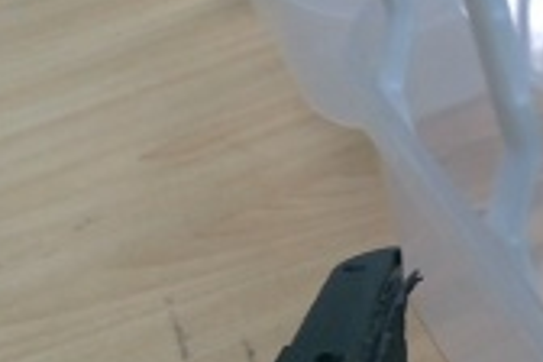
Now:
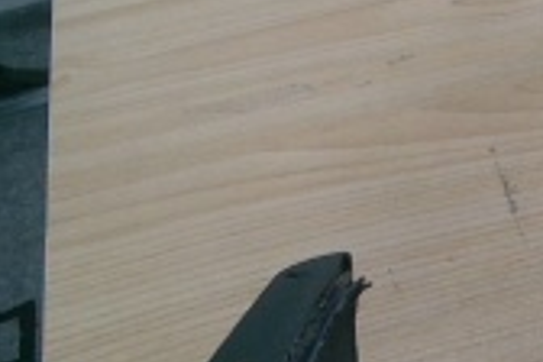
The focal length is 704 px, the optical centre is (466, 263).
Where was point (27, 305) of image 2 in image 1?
out of view
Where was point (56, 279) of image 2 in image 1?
out of view
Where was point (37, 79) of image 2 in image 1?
out of view
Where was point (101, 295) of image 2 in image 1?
out of view
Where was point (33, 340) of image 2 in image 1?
out of view
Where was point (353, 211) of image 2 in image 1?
out of view
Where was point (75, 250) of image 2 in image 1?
out of view
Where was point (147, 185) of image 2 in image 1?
out of view
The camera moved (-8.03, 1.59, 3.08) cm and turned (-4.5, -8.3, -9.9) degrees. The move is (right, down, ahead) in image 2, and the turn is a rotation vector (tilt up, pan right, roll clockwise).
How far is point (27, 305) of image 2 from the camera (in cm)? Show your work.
Same point in image 1: out of view, so can't triangulate
Depth ≈ 91.2 cm
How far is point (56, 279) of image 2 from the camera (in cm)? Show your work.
Same point in image 1: out of view, so can't triangulate
Depth ≈ 22.3 cm
